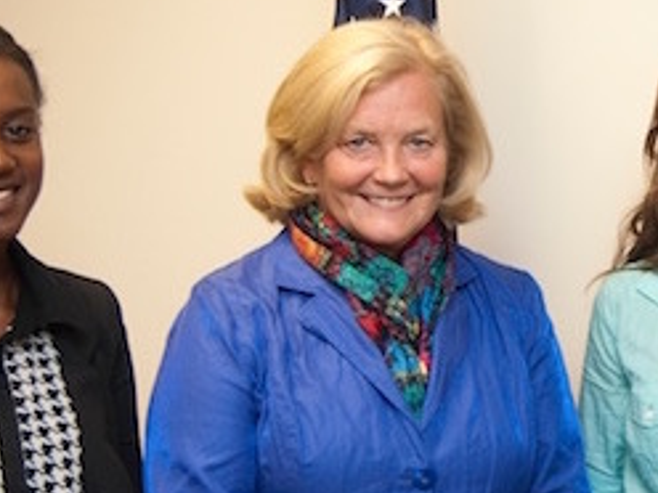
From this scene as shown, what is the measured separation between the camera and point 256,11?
9.72 ft

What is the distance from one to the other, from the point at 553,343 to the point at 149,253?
135 cm

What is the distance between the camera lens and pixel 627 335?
2066mm

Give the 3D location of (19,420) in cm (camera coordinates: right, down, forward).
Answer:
(-37, 21, 177)

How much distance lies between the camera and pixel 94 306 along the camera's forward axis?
1936mm

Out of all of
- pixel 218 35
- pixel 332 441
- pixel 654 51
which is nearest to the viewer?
pixel 332 441

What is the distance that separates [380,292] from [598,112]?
93 centimetres

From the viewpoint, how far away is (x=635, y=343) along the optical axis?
6.72 ft

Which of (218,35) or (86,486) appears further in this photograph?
(218,35)

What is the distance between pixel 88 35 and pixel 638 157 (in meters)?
1.26

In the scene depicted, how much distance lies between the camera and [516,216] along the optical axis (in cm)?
269

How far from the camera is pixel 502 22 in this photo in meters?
2.70

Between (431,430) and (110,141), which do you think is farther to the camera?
(110,141)

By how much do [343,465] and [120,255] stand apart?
4.98 feet

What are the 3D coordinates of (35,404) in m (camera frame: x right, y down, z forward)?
(-0.36, 0.19, 1.79)

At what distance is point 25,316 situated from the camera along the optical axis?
5.99 feet

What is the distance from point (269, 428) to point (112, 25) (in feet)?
5.27

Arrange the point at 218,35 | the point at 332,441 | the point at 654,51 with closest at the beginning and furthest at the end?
the point at 332,441
the point at 654,51
the point at 218,35

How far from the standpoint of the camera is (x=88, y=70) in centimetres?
316

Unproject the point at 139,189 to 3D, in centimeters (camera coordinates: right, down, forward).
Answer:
(-40, -12, 311)

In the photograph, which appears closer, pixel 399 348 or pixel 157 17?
pixel 399 348

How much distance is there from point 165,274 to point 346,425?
4.66 ft

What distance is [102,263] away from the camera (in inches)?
125
